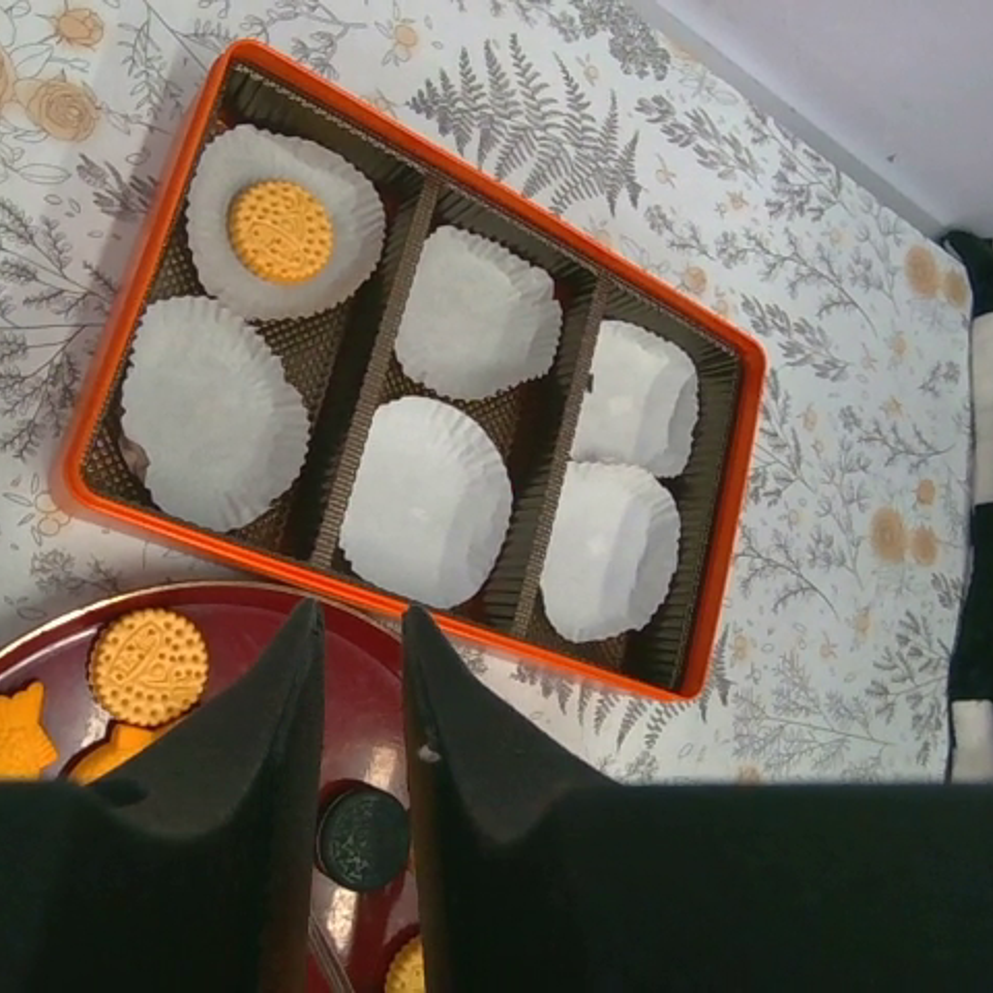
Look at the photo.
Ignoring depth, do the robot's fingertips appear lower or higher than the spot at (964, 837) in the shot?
higher
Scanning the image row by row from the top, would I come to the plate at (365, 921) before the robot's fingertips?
no
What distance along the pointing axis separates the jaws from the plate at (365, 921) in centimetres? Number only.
3.4
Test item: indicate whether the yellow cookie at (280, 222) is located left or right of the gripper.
left
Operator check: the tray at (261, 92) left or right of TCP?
left
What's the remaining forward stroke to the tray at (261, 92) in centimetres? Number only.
30.0
